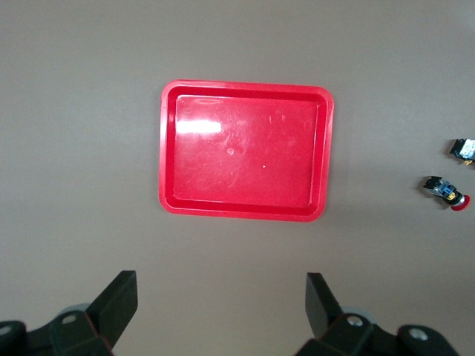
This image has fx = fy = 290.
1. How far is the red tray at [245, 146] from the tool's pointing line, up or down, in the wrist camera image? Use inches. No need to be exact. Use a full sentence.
Relative to where the jaws point in the wrist view, the red tray is 4 in up.
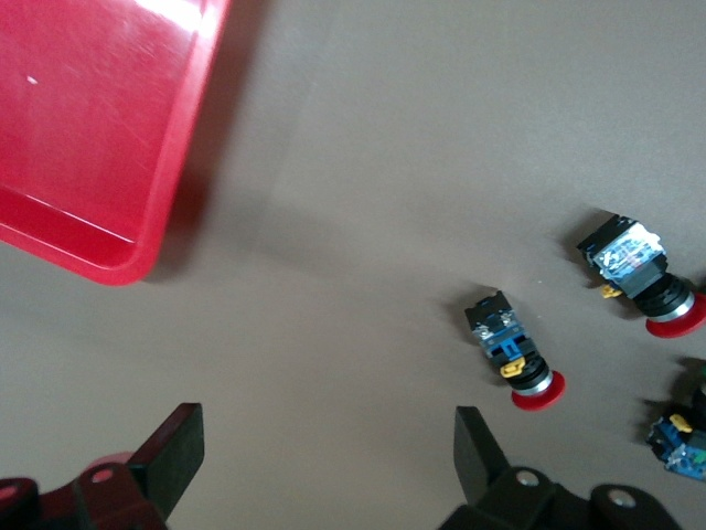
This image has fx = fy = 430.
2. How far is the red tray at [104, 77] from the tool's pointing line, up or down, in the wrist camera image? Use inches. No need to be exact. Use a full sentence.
Relative to where the jaws point in the wrist view, the red tray is 7 in up.
